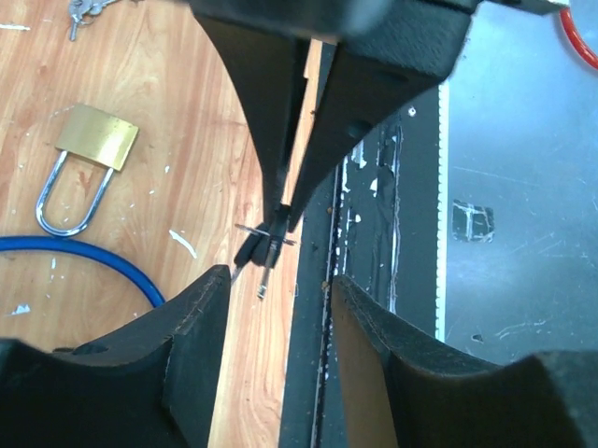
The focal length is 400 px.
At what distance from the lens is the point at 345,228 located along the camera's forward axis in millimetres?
419

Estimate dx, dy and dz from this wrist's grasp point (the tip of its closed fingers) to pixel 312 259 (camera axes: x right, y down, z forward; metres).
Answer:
(0.020, 0.015, 0.256)

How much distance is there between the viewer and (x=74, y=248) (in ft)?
1.053

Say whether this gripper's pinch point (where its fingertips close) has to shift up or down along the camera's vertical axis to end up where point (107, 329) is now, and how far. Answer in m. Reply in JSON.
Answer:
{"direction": "down", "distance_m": 0.067}

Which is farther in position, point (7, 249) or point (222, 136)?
point (222, 136)

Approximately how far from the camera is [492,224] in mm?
478

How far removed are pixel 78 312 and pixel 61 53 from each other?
0.777ft

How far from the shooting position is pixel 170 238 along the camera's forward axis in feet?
1.176

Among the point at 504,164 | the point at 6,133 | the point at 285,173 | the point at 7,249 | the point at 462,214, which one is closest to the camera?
the point at 285,173

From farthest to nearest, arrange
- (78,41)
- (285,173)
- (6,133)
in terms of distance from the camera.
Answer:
1. (78,41)
2. (6,133)
3. (285,173)

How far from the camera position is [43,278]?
318mm

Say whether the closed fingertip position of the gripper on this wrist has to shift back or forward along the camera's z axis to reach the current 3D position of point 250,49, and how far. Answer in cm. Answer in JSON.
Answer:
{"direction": "back", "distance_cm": 5.7}

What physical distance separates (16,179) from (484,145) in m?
0.500

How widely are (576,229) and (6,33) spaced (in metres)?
0.663

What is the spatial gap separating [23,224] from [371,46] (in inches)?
13.58

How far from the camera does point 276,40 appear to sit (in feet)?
0.282

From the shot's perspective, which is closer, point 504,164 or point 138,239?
point 138,239

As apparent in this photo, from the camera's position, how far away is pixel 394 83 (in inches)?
3.53

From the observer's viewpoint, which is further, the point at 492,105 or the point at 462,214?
the point at 492,105

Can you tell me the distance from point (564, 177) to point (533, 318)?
198mm

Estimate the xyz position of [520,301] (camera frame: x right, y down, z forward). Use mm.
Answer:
(253, 89, 468)

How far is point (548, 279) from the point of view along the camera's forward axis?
0.488m

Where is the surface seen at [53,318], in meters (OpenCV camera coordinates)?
(-0.199, 0.077, 0.315)

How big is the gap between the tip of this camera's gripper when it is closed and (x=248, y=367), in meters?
0.237

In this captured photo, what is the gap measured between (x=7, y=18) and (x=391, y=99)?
0.415m

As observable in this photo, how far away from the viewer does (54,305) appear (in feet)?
1.039

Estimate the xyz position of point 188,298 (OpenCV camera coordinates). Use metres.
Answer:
(-0.030, 0.020, 0.109)
